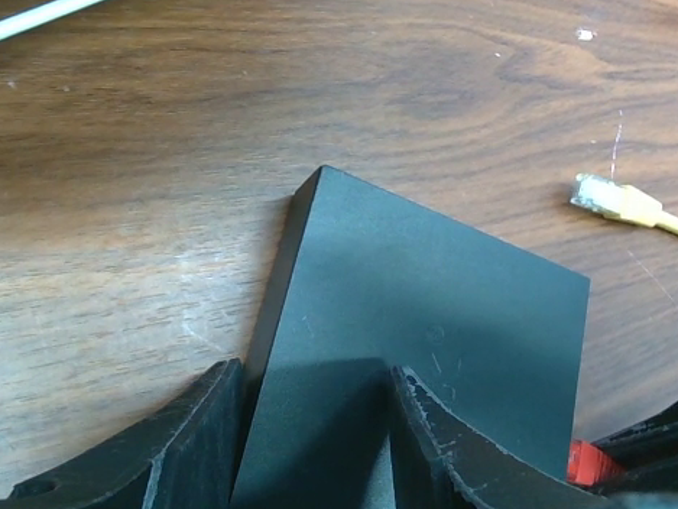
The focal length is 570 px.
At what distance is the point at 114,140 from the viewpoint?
16.2 cm

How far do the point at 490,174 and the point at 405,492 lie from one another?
13.3 centimetres

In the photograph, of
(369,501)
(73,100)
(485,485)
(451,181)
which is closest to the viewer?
(485,485)

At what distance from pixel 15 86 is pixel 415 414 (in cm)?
13.7

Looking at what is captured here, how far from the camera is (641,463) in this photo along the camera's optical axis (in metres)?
0.165

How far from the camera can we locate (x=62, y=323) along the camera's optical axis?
14.6 cm

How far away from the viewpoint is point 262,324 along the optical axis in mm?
156

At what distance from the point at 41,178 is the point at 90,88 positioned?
30 millimetres

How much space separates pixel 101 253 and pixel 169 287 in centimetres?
2.0

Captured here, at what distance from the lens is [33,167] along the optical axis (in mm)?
153

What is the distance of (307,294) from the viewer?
14.7cm

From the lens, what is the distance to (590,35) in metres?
0.251

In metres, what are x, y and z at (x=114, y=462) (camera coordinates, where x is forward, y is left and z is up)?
(0.083, 0.034, -0.031)

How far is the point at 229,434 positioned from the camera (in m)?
0.129

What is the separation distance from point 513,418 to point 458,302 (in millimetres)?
37

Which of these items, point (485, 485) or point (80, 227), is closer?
point (485, 485)

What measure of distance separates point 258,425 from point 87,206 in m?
0.076

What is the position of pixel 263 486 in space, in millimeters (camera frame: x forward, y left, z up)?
(132, 18, -55)

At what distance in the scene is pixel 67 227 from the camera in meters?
0.152

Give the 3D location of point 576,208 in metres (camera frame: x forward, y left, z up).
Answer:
(0.225, -0.095, 0.018)

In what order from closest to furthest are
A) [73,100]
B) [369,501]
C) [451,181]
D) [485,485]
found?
[485,485] < [369,501] < [73,100] < [451,181]

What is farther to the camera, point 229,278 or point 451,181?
point 451,181
